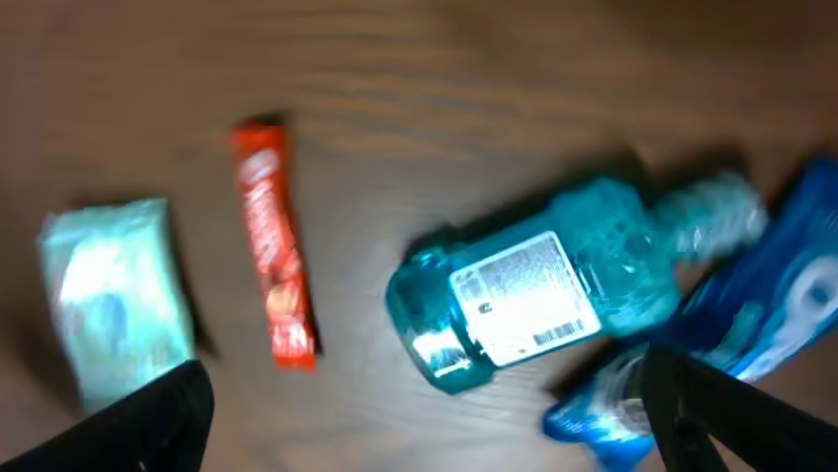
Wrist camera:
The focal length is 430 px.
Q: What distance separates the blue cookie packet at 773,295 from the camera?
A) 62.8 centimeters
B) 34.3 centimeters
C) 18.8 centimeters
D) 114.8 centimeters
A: C
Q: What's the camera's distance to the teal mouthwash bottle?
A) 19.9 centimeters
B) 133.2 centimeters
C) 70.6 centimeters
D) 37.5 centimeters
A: A
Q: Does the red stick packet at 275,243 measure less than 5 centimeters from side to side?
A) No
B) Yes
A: B
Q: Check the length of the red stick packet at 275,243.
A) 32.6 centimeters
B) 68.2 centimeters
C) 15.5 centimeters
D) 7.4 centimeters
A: C
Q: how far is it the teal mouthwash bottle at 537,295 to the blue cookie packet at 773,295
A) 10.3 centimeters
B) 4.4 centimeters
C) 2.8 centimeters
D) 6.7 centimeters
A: A
